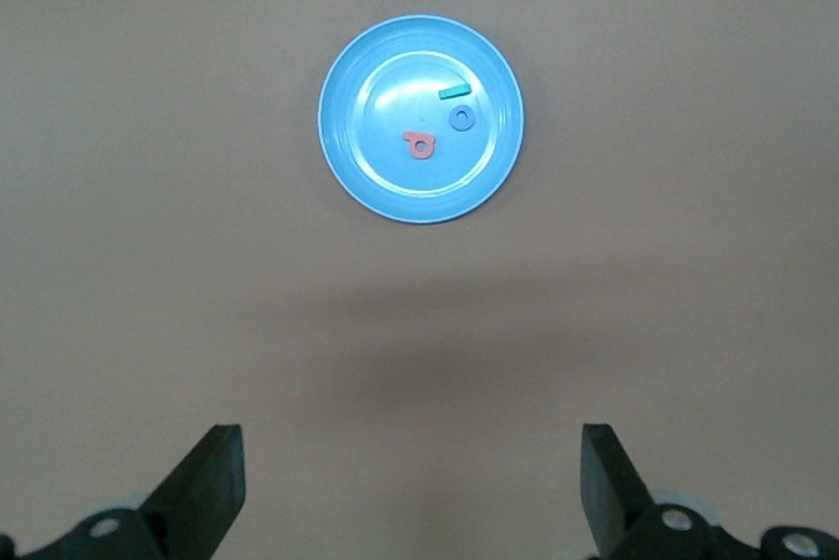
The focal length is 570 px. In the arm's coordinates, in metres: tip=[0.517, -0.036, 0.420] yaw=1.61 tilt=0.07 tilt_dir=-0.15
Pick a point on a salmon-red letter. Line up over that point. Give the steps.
Salmon-red letter: at (420, 144)
Spot straight below the gripper: (446, 218)
Error right in the picture ≈ -0.025 m
Error up in the picture ≈ 0.073 m
Picture right, in the arm's axes = (cos(yaw), sin(yaw)) = (cos(1.61), sin(1.61)) = (-0.039, 0.999)
Picture up, in the arm's axes = (-sin(yaw), cos(yaw)) = (-0.999, -0.039)
Move = error right × picture right + error up × picture up = -0.025 × (-0.039, 0.999) + 0.073 × (-0.999, -0.039) = (-0.072, -0.028) m
Target = tip + move = (0.517, -0.036) + (-0.072, -0.028) = (0.445, -0.064) m
Length of the move = √((-0.072)² + (-0.028)²) = 0.077 m
Lined up before the move (within 0.02 m)? 0.077 ≥ 0.02, so no
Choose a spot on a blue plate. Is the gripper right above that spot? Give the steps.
Blue plate: at (372, 170)
Spot straight below the gripper: (446, 218)
Error right in the picture ≈ -0.072 m
Error up in the picture ≈ 0.048 m
Picture right, in the arm's axes = (cos(yaw), sin(yaw)) = (cos(1.61), sin(1.61)) = (-0.039, 0.999)
Picture up, in the arm's axes = (-sin(yaw), cos(yaw)) = (-0.999, -0.039)
Move = error right × picture right + error up × picture up = -0.072 × (-0.039, 0.999) + 0.048 × (-0.999, -0.039) = (-0.045, -0.074) m
Target = tip + move = (0.517, -0.036) + (-0.045, -0.074) = (0.472, -0.110) m
Length of the move = √((-0.045)² + (-0.074)²) = 0.087 m
Lined up (within 0.02 m)? 0.087 ≥ 0.02, so no
